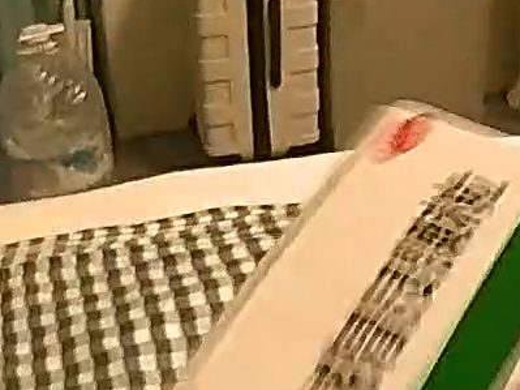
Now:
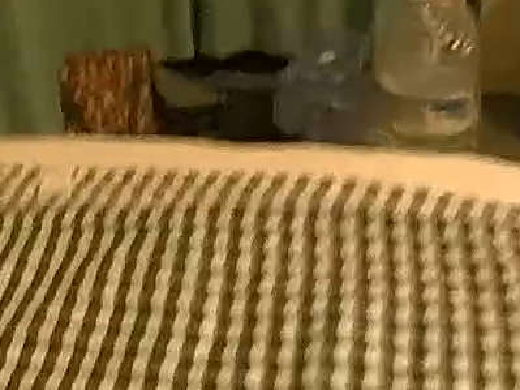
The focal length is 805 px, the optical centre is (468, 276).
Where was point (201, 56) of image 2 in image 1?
out of view
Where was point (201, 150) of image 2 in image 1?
out of view
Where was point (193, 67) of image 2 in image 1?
out of view
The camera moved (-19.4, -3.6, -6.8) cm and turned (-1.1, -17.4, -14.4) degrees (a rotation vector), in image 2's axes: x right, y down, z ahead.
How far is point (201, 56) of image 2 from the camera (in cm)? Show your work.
Match in image 1: out of view, so can't triangulate
Depth by eye ~ 220.6 cm
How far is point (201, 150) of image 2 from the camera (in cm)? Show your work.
Match in image 1: out of view, so can't triangulate
Depth by eye ~ 64.3 cm
